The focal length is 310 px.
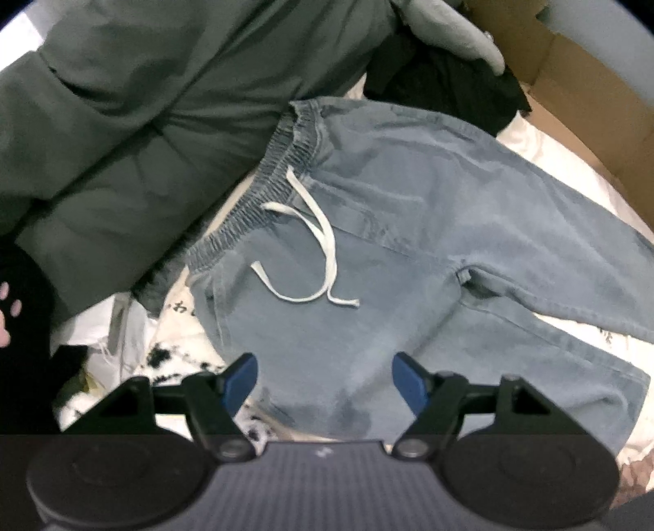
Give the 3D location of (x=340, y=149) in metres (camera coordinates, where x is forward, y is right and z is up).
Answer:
(0.420, 0.021, 0.210)

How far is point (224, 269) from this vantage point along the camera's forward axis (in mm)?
370

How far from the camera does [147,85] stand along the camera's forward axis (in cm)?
24.7

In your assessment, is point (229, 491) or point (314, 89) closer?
point (229, 491)

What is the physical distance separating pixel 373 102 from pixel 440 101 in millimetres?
110

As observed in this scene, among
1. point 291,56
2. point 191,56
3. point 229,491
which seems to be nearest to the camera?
point 229,491

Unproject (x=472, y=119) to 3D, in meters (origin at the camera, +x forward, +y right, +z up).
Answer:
(0.394, 0.237, 0.276)

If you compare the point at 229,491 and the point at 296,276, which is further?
the point at 296,276

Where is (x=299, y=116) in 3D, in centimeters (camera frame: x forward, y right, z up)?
(40.8, -4.1, 26.4)

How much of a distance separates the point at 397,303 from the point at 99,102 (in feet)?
1.440

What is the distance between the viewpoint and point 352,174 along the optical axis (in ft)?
1.374

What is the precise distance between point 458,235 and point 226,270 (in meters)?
0.312

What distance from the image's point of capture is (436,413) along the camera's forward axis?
74 mm

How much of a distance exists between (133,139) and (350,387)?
41.7 centimetres

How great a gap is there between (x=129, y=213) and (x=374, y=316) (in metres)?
0.349

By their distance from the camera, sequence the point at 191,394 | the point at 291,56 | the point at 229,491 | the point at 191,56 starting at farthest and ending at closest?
the point at 291,56 > the point at 191,56 > the point at 191,394 > the point at 229,491

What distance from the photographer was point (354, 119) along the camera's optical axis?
0.419 meters

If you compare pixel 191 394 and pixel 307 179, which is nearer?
pixel 191 394

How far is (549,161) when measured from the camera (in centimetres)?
42.2

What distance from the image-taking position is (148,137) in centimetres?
30.8

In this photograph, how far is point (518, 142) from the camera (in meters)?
0.424

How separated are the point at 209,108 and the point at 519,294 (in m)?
0.496

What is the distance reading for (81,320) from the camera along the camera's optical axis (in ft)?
1.083
